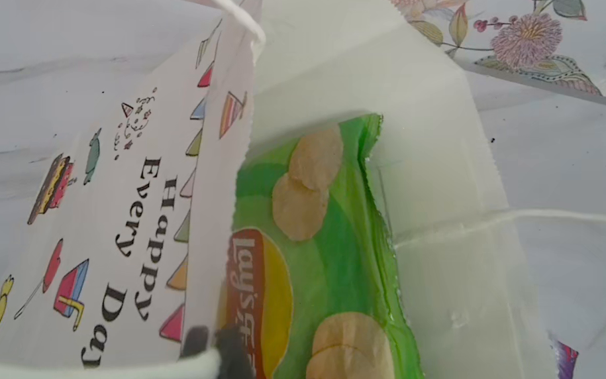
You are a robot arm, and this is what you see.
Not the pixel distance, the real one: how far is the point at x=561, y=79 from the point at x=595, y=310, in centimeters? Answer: 35.3 cm
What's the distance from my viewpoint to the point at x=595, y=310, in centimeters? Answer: 52.2 cm
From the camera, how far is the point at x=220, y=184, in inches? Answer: 4.7 in
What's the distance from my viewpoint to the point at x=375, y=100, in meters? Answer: 0.228 m
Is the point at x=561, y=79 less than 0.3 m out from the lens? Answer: No
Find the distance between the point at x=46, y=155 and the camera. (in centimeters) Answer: 38.4 cm
